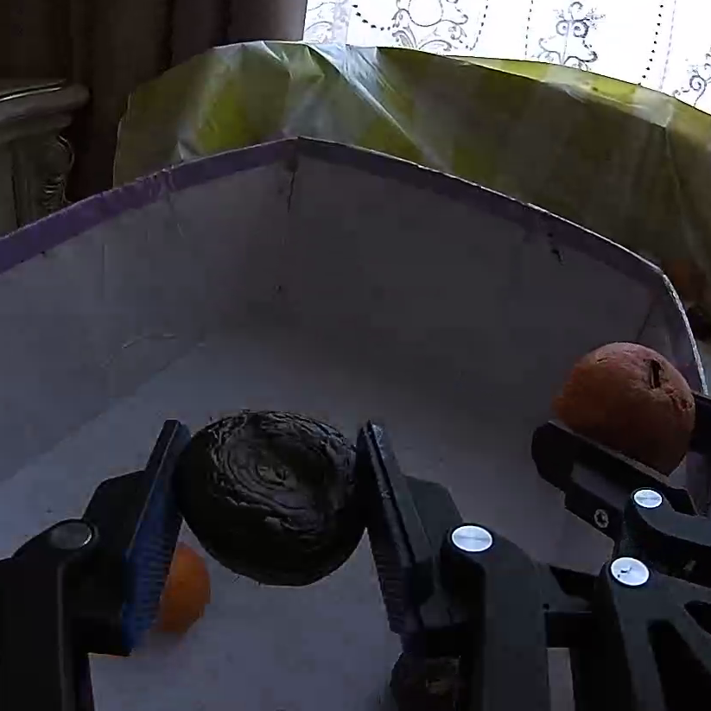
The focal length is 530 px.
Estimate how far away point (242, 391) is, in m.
0.305
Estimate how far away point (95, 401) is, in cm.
27.2
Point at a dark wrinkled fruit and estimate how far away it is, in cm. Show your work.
Pixel: (262, 483)
Endpoints: (182, 512), (352, 486)
Size in pixels = sqrt((352 - 182)^2 + (512 - 486)^2) = 172 px
Physical size: about 3.4 cm
Depth = focal length * physical size / size in pixels = 530 * 3.4 / 172 = 10.5 cm
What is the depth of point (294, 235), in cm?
36.3
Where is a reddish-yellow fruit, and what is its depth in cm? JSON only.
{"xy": [626, 397], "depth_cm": 12.0}
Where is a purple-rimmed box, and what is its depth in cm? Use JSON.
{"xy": [339, 284], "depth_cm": 36.3}
